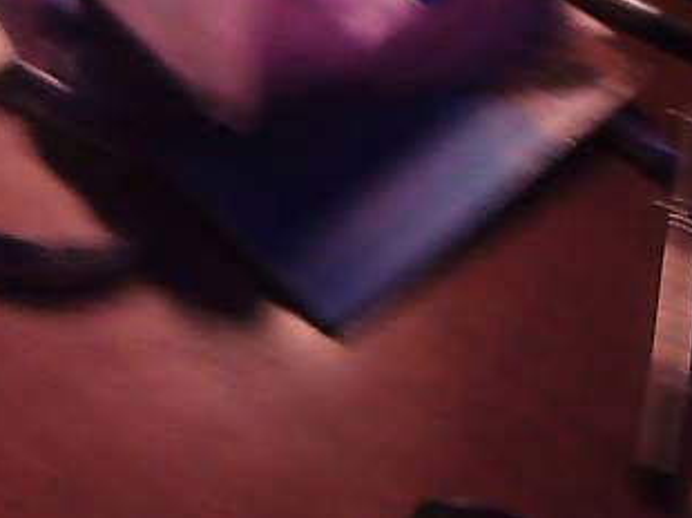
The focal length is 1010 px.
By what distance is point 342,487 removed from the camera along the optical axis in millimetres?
269

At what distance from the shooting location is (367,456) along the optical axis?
0.899 feet

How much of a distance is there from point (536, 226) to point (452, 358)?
57 millimetres

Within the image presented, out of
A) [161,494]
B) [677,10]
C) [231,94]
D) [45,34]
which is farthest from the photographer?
[677,10]

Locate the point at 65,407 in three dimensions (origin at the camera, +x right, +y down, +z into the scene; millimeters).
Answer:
(-71, 38, 280)

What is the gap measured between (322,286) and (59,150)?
9.4cm

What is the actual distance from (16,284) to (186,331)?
4.9 cm

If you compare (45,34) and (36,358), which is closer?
(36,358)

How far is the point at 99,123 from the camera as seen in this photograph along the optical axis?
1.055 feet

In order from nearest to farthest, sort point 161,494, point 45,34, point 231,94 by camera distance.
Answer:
point 161,494, point 231,94, point 45,34

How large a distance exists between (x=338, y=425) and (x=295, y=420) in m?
0.011

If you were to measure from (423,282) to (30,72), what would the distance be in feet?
0.454

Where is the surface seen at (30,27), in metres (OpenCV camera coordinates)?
(-0.098, -0.073, 0.338)

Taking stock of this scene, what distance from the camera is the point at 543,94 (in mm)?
333

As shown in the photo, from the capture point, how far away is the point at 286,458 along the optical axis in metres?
0.273

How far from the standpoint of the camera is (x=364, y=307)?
0.970ft

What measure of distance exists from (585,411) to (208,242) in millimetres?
121

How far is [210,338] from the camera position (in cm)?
29.2

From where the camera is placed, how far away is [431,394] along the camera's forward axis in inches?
11.21

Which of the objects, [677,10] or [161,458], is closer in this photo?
[161,458]

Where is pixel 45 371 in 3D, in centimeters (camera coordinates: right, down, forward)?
(-7.8, 2.9, 28.5)

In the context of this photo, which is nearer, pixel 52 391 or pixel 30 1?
pixel 52 391

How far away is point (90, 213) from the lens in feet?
1.028
